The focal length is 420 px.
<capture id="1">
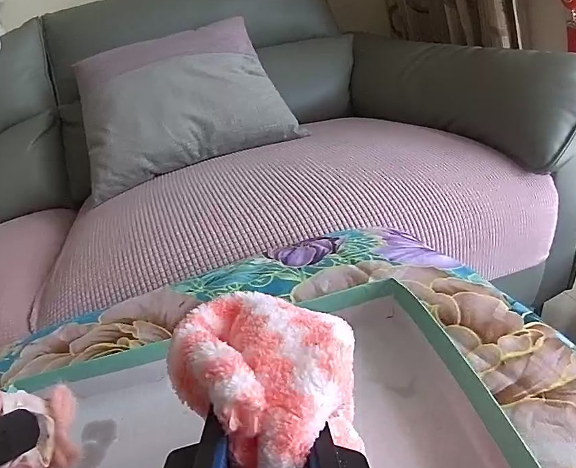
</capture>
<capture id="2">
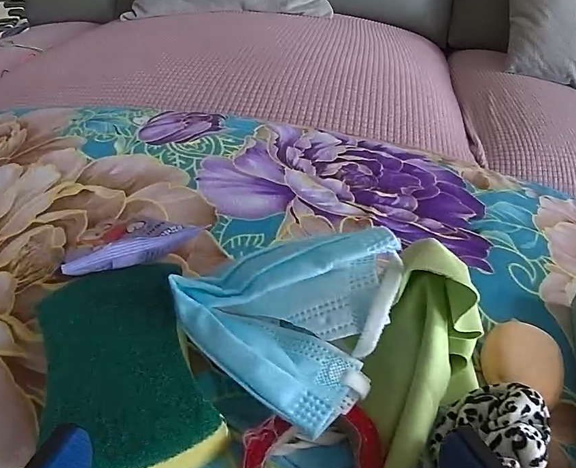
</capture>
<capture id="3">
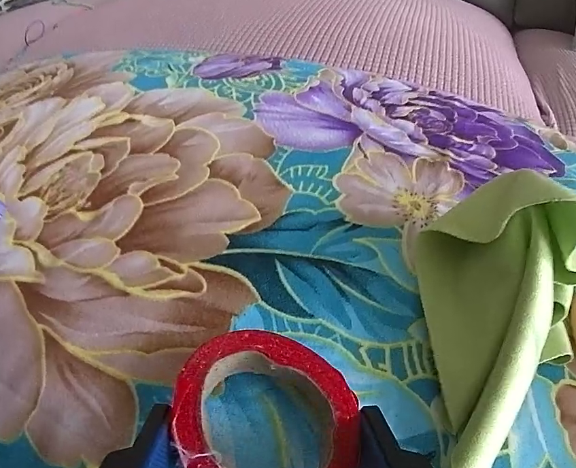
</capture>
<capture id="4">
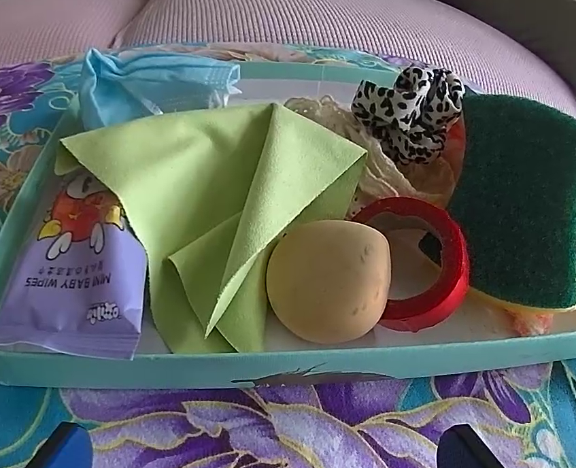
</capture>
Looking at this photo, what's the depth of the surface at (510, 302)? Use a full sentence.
From the viewpoint of this photo, the surface at (510, 302) is 15.7 centimeters away.

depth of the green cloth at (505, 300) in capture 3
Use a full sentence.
The image puts the green cloth at (505, 300) in capture 3 at a depth of 11.8 centimeters.

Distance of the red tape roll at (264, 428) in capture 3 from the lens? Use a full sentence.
The red tape roll at (264, 428) in capture 3 lies at roughly 12.1 centimeters from the camera.

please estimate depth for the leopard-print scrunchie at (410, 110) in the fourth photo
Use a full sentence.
The leopard-print scrunchie at (410, 110) in the fourth photo is at a depth of 18.1 centimeters.

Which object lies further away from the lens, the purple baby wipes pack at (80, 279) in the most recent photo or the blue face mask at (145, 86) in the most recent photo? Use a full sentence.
Between the purple baby wipes pack at (80, 279) in the most recent photo and the blue face mask at (145, 86) in the most recent photo, the object deeper in the scene is the blue face mask.

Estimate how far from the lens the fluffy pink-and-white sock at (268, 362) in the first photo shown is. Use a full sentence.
The z-distance from the camera to the fluffy pink-and-white sock at (268, 362) in the first photo shown is 11.4 centimeters.

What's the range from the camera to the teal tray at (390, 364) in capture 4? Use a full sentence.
The camera is separated from the teal tray at (390, 364) in capture 4 by 14.0 centimeters.

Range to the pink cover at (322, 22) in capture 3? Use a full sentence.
The pink cover at (322, 22) in capture 3 lies at roughly 42.1 centimeters from the camera.

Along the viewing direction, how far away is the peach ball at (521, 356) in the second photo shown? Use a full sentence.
The depth of the peach ball at (521, 356) in the second photo shown is 17.5 centimeters.

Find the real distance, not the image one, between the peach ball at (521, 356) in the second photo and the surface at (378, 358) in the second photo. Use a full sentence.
The peach ball at (521, 356) in the second photo and the surface at (378, 358) in the second photo sit about 7.8 centimeters from each other.

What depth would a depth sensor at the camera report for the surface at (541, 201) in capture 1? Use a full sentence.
The estimated depth of the surface at (541, 201) in capture 1 from the camera is 58.7 centimeters.

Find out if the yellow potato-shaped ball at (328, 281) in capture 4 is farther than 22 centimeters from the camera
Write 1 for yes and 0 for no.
0

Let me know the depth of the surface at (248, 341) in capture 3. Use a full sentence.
The camera is separated from the surface at (248, 341) in capture 3 by 11.8 centimeters.

